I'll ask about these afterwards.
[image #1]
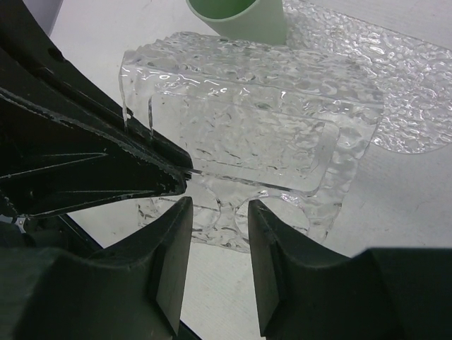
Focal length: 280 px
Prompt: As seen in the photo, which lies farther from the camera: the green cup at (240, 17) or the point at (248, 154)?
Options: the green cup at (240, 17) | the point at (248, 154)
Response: the green cup at (240, 17)

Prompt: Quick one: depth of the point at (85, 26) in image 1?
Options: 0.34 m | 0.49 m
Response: 0.49 m

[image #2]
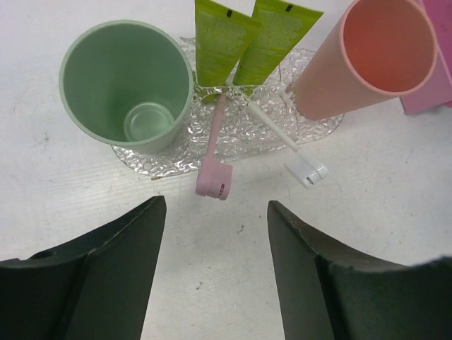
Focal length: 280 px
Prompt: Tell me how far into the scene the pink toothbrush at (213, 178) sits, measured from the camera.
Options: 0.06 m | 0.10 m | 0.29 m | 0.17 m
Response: 0.17 m

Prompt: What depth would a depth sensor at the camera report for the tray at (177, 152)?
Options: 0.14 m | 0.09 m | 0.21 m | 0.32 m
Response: 0.32 m

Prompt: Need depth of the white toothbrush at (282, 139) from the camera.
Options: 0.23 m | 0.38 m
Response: 0.23 m

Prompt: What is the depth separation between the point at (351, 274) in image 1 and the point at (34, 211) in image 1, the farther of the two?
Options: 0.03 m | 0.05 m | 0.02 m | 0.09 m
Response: 0.09 m

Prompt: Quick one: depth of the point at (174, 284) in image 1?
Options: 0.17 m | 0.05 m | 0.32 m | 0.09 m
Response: 0.09 m

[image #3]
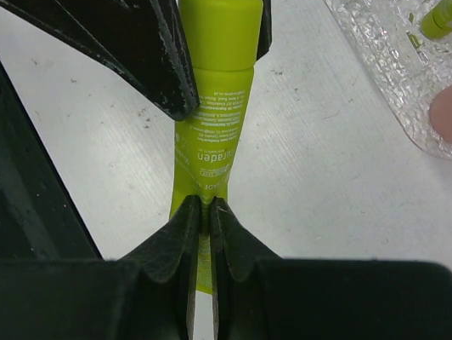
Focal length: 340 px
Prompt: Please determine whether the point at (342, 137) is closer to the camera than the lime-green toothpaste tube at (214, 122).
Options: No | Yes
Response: No

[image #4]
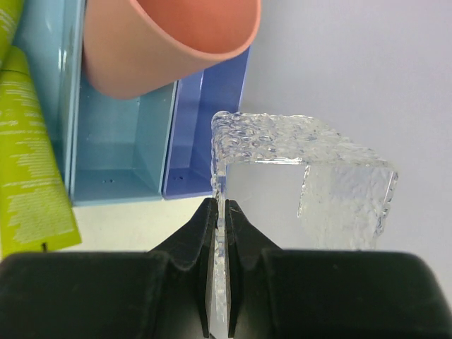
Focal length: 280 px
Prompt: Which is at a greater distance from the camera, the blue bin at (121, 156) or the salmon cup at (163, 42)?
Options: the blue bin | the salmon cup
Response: the blue bin

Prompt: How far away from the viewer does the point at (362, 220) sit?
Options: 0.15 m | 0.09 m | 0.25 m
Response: 0.15 m

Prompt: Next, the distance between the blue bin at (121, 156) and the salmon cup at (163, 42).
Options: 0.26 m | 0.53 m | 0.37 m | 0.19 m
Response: 0.19 m

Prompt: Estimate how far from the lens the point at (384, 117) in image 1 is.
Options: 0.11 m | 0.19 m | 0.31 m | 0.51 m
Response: 0.31 m

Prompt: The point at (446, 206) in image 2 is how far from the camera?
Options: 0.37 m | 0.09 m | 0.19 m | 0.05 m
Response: 0.37 m

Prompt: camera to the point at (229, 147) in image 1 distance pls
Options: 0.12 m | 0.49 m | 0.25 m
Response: 0.12 m

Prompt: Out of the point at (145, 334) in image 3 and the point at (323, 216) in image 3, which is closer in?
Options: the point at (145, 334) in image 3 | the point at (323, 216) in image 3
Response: the point at (145, 334) in image 3

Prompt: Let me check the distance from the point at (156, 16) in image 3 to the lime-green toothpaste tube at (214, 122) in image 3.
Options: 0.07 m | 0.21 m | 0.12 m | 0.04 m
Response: 0.04 m

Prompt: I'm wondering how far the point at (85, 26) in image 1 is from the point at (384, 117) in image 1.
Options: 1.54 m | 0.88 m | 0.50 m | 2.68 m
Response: 0.50 m

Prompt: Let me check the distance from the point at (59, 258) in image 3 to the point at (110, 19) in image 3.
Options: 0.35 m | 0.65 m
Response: 0.35 m

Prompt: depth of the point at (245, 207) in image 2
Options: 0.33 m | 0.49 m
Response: 0.33 m

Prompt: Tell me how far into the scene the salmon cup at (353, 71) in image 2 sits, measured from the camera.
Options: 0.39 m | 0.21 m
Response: 0.21 m

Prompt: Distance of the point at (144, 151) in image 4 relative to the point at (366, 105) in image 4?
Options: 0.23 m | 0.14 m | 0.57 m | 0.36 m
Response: 0.23 m

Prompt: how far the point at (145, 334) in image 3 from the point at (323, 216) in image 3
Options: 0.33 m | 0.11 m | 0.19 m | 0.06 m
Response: 0.33 m

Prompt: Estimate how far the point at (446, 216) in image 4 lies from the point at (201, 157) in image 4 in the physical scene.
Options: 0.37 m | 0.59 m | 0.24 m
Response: 0.24 m

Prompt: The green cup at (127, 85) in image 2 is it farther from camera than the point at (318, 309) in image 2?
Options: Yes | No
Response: Yes

